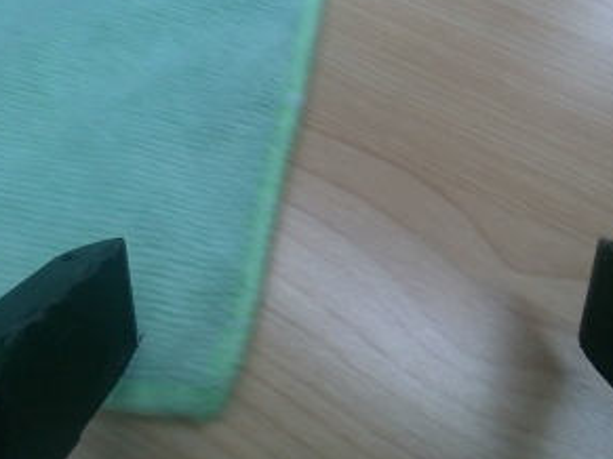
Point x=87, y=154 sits 5.1 in from the camera.
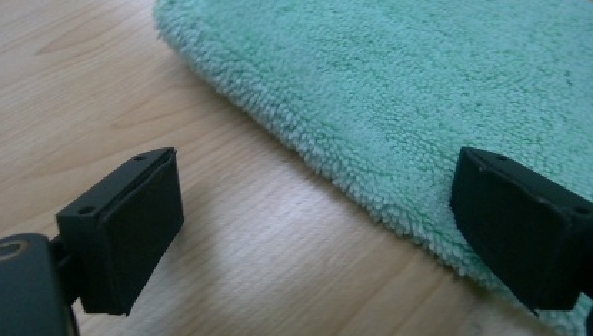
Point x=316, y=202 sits 4.1 in from the camera.
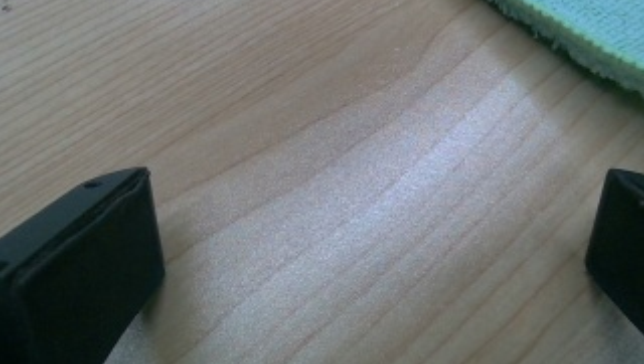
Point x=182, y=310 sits 3.7 in from the camera.
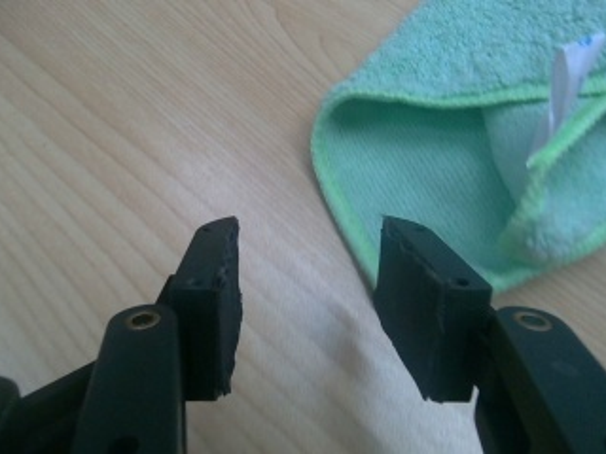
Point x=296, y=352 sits 5.3 in from the camera.
